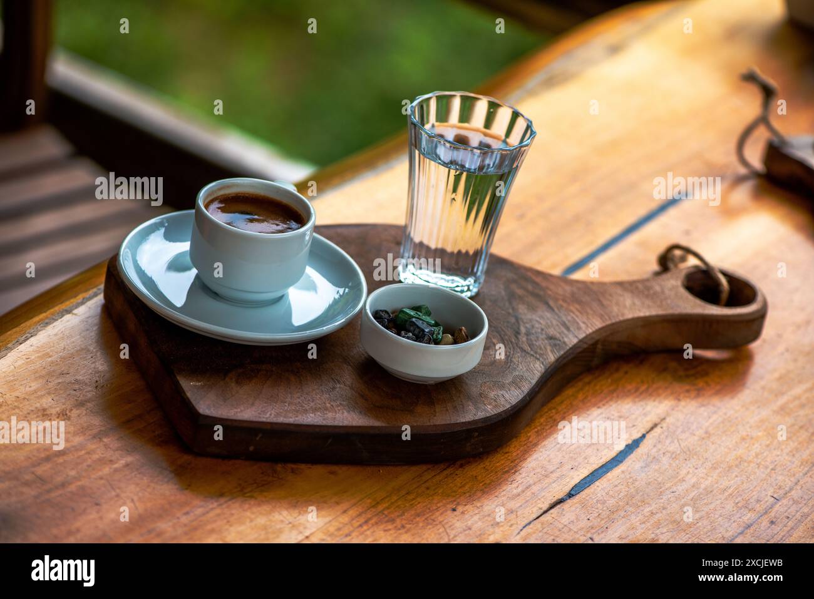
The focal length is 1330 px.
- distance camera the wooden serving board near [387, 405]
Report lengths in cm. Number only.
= 61.3
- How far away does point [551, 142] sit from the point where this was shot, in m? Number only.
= 0.939
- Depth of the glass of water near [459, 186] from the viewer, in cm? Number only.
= 67.7
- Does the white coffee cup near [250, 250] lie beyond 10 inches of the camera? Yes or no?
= yes
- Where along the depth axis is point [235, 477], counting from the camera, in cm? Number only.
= 58.9
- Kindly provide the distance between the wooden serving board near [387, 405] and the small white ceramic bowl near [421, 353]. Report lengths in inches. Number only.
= 1.1
